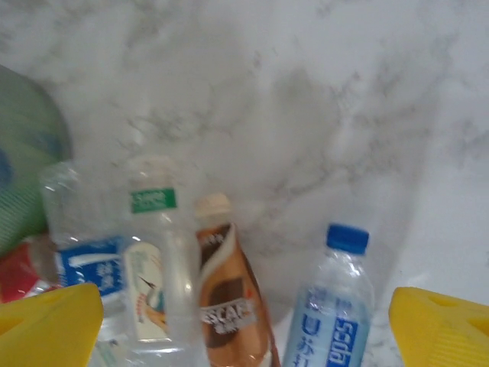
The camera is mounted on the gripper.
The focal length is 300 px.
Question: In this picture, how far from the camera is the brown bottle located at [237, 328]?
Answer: About 9.0 inches

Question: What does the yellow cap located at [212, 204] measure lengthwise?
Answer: About 1.3 inches

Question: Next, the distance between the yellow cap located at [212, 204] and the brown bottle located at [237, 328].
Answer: About 4.1 inches

